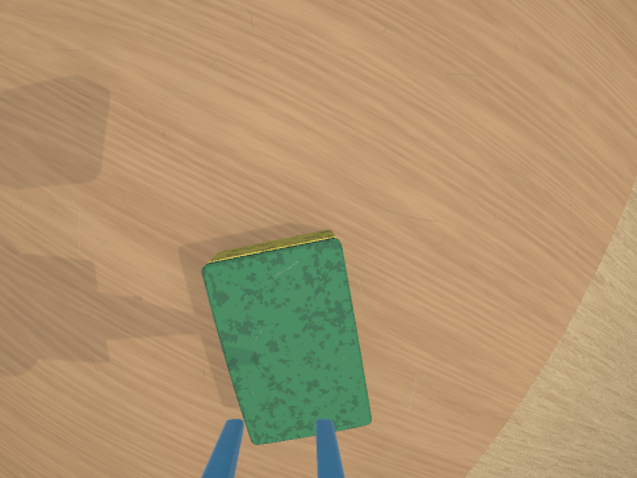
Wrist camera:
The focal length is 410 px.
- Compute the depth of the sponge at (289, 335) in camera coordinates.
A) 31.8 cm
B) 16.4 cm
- B
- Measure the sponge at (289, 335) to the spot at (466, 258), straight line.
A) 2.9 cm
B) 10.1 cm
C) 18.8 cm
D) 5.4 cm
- B
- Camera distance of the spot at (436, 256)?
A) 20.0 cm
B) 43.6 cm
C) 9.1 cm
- A
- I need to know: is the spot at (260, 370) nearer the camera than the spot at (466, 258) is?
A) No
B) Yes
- B
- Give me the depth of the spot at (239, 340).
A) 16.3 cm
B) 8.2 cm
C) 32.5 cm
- A
